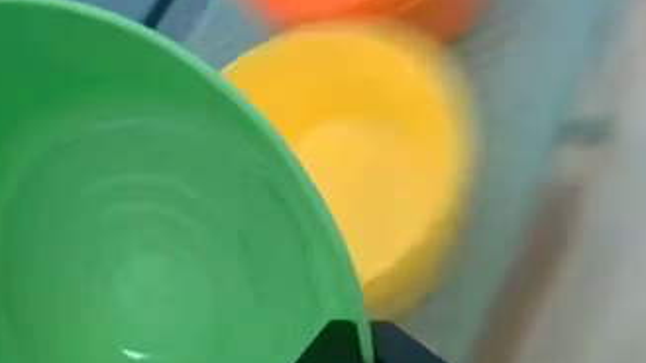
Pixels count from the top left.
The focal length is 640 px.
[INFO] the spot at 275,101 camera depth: 25 centimetres
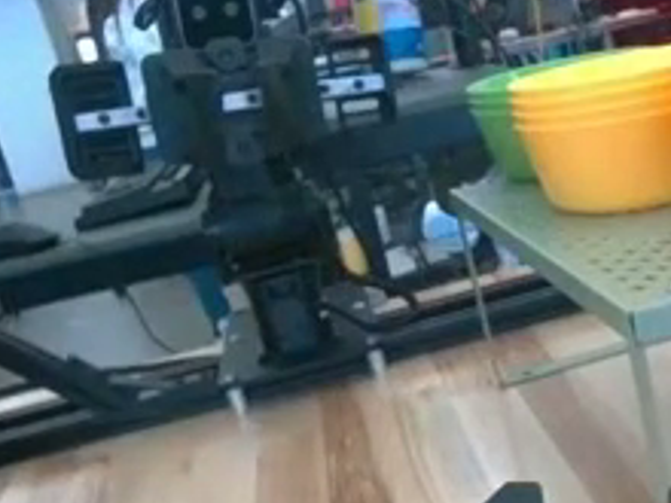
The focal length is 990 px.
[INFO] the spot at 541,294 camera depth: 77 centimetres
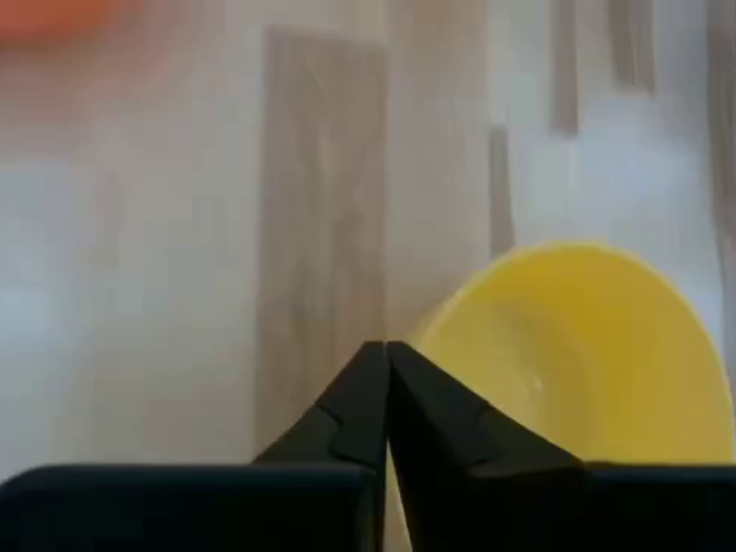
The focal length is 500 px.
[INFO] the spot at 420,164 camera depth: 20 centimetres
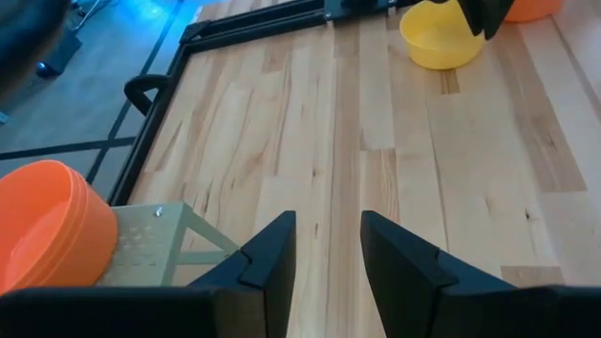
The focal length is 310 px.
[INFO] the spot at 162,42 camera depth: 278 centimetres
